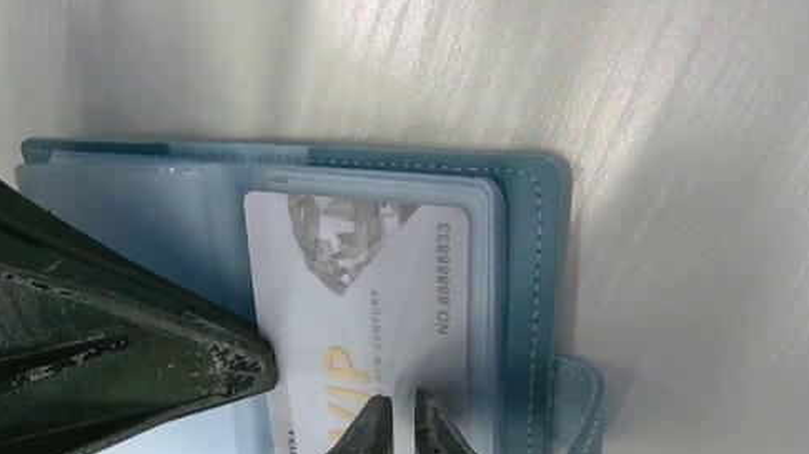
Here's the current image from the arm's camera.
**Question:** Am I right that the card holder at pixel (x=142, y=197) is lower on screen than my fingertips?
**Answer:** no

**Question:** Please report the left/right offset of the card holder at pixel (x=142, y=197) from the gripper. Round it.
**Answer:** left 7 centimetres

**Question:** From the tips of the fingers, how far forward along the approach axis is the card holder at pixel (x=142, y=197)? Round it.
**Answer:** roughly 5 centimetres

